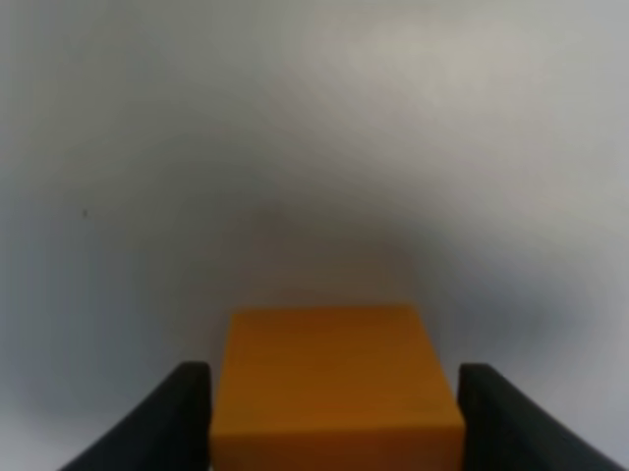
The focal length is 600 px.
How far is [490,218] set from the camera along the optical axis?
135 mm

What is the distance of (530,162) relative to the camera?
5.12 inches

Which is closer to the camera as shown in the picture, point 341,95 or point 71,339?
point 341,95

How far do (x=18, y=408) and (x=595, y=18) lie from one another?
16.3cm

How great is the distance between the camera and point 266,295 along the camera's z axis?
0.473 feet

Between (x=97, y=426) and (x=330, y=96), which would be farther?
(x=97, y=426)

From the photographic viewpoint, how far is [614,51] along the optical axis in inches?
4.75

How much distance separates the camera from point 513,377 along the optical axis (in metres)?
0.15

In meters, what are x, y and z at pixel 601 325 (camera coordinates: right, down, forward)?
(0.070, 0.023, 0.146)

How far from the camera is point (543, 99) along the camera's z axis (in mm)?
124

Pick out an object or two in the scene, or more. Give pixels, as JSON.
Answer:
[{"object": "orange cube", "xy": [334, 393]}]

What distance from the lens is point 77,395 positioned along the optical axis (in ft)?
0.51

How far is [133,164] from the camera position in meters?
0.13

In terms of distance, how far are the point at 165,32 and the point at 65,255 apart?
0.06 meters

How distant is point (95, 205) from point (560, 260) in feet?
0.35

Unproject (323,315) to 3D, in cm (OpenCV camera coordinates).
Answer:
(0.2, 2.0, 14.3)
